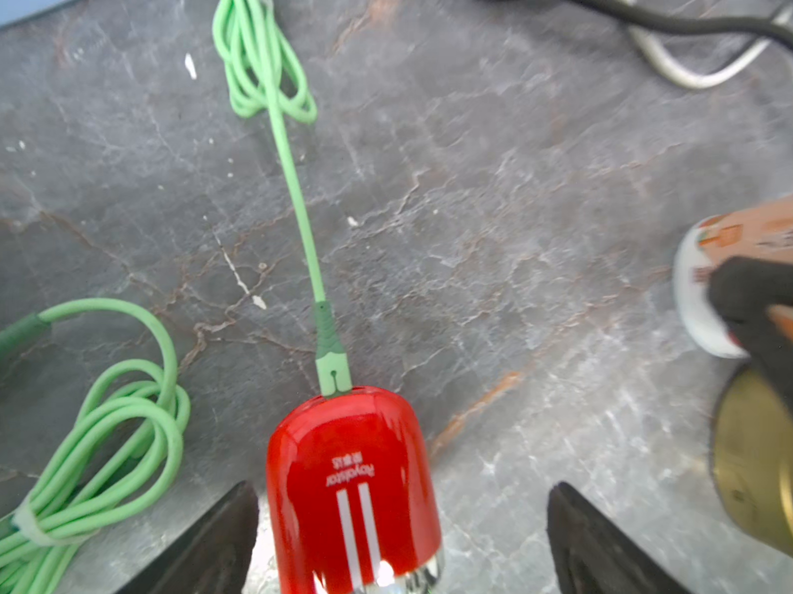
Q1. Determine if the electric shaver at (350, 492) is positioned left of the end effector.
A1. Yes.

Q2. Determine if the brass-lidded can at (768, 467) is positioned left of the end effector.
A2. No.

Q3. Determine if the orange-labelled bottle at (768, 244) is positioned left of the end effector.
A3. No.

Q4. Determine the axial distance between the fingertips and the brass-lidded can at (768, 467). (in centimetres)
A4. 4.6 centimetres.

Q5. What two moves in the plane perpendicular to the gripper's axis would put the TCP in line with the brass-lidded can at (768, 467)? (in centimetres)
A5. Right: 17.2 centimetres; down: 4.8 centimetres.

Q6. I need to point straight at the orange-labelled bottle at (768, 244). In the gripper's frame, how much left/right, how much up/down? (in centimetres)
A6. Right: 15.7 centimetres; up: 4.5 centimetres.

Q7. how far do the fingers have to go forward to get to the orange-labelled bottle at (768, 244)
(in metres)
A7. 0.077 metres.

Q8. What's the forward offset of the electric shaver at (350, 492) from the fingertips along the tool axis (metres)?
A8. 0.006 metres.

